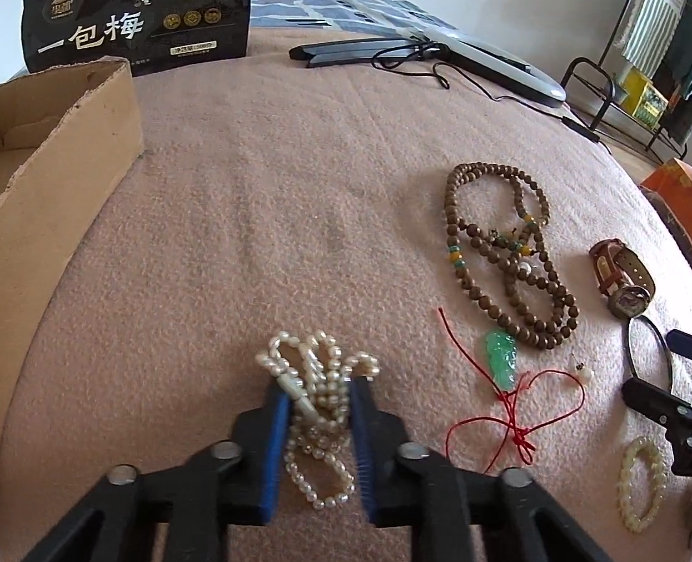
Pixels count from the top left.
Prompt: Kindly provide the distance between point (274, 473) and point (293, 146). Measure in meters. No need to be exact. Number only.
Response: 0.18

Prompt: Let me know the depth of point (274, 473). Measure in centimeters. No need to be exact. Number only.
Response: 7

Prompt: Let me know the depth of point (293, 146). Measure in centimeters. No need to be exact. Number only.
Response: 20

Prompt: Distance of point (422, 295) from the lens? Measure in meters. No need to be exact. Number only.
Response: 0.15

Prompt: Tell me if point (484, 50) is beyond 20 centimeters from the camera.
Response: Yes

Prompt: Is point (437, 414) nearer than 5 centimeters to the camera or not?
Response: No

